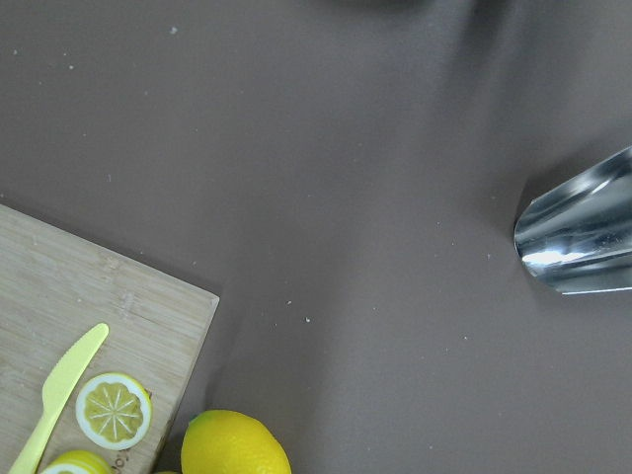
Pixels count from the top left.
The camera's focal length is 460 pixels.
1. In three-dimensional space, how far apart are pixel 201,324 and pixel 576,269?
~27.3 centimetres.
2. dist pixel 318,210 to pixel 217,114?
~10.9 centimetres.
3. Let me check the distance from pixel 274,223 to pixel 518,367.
~21.2 centimetres.
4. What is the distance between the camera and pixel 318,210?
~34.9 centimetres.
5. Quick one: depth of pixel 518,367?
~33.7 centimetres.
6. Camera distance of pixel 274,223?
~35.3 centimetres.
